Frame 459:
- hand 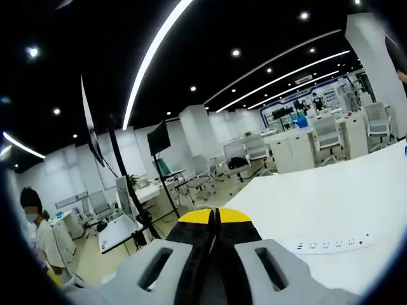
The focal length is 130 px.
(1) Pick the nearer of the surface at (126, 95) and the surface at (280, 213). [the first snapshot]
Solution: the surface at (280, 213)
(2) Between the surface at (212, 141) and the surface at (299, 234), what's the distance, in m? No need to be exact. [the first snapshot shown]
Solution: approximately 4.2 meters
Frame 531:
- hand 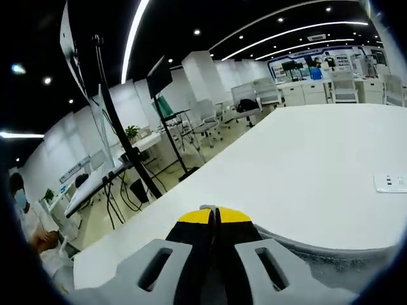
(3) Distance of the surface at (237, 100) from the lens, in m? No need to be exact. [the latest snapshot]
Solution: approximately 2.5 meters
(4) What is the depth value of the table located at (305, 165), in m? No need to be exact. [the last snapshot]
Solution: approximately 0.2 meters
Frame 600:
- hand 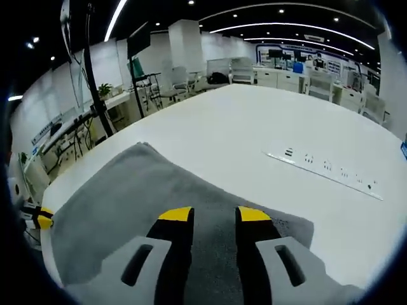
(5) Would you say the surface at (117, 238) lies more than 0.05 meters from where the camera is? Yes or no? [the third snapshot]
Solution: yes
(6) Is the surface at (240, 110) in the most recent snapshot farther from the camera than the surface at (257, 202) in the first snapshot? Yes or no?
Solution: no
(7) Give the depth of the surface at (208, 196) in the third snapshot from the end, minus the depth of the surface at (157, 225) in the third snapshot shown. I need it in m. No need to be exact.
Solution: 2.9 meters
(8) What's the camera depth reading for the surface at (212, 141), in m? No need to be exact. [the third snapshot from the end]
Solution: approximately 4.5 meters
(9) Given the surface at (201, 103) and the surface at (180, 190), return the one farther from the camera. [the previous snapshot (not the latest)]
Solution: the surface at (201, 103)
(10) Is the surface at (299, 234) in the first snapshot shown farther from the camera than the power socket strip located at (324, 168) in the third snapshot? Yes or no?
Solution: yes
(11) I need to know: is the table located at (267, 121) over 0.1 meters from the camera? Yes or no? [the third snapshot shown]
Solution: yes
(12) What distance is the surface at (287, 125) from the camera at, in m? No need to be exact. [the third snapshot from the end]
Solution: approximately 4.7 meters
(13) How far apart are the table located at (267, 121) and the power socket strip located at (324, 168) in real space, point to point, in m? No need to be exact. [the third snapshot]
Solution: approximately 0.2 meters
